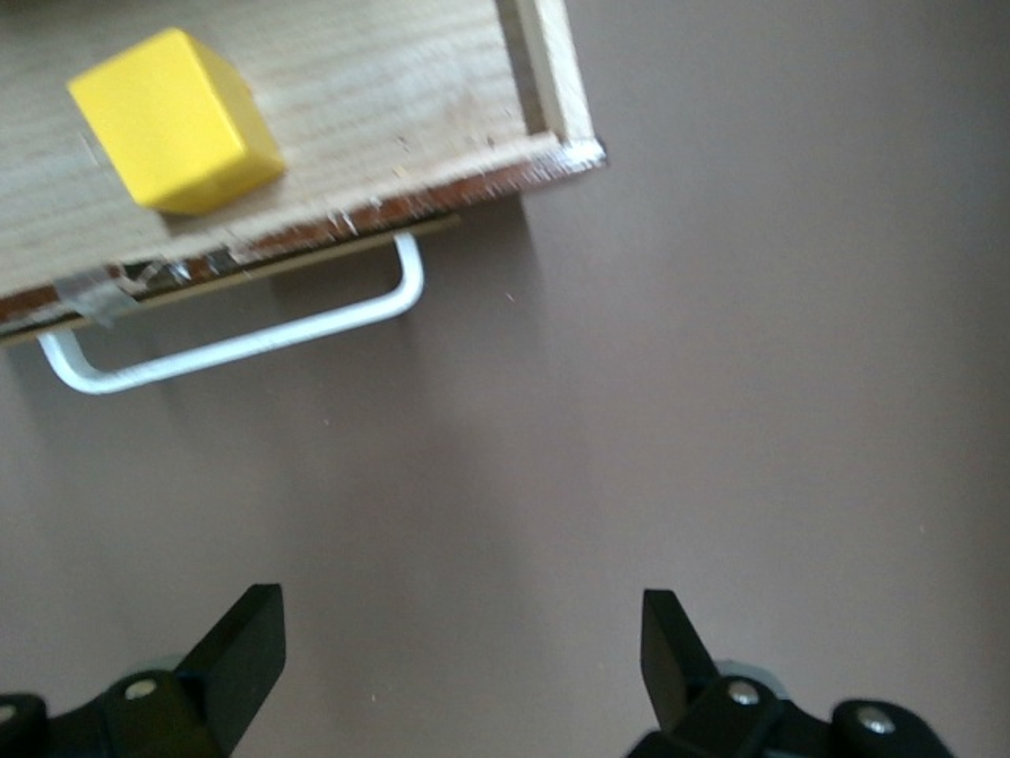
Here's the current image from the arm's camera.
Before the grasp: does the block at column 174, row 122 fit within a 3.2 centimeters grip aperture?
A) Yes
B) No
B
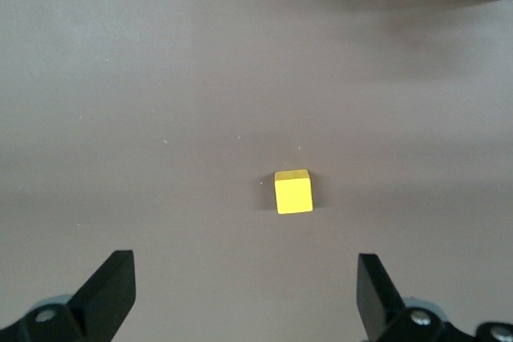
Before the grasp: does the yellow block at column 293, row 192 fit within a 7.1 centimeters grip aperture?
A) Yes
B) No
A
